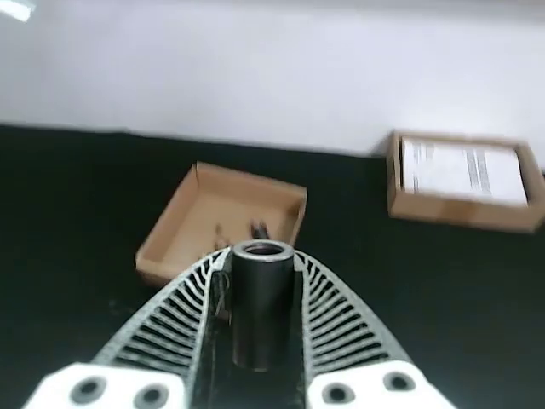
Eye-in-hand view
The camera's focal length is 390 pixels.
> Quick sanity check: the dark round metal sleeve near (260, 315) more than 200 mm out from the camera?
no
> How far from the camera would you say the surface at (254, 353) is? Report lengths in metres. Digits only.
0.127
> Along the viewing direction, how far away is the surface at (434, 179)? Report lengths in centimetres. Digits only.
49.8
